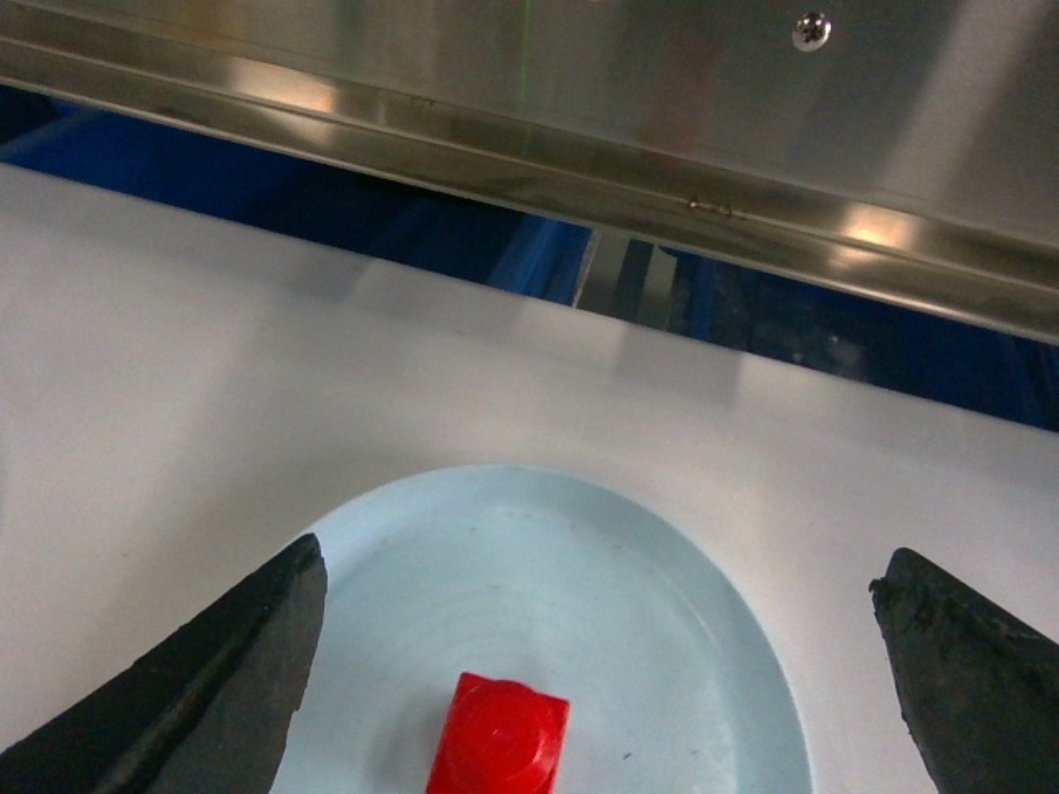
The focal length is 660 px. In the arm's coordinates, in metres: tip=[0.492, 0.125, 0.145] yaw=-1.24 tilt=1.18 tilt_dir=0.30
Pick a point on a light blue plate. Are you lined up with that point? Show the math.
Light blue plate: at (662, 611)
Going straight down, the gripper lands at: (552, 686)
Error right in the picture ≈ 0.042 m
Error up in the picture ≈ 0.039 m
Picture right, in the arm's axes = (cos(yaw), sin(yaw)) = (cos(-1.24), sin(-1.24)) = (0.325, -0.946)
Picture up, in the arm's axes = (-sin(yaw), cos(yaw)) = (0.946, 0.325)
Move = error right × picture right + error up × picture up = 0.042 × (0.325, -0.946) + 0.039 × (0.946, 0.325) = (0.051, -0.027) m
Target = tip + move = (0.492, 0.125) + (0.051, -0.027) = (0.543, 0.098) m
Length of the move = √(0.051² + (-0.027)²) = 0.058 m
Lined up (within 0.02 m)? 0.058 ≥ 0.02, so no
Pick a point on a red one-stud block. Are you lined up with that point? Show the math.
Red one-stud block: at (500, 740)
Going straight down, the gripper lands at: (552, 686)
Error right in the picture ≈ -0.013 m
Error up in the picture ≈ -0.013 m
Picture right, in the arm's axes = (cos(yaw), sin(yaw)) = (cos(-1.24), sin(-1.24)) = (0.325, -0.946)
Picture up, in the arm's axes = (-sin(yaw), cos(yaw)) = (0.946, 0.325)
Move = error right × picture right + error up × picture up = -0.013 × (0.325, -0.946) + (-0.013) × (0.946, 0.325) = (-0.017, 0.008) m
Target = tip + move = (0.492, 0.125) + (-0.017, 0.008) = (0.475, 0.133) m
Length of the move = √((-0.017)² + 0.008²) = 0.019 m
Lined up (within 0.02 m)? 0.019 < 0.02, so yes
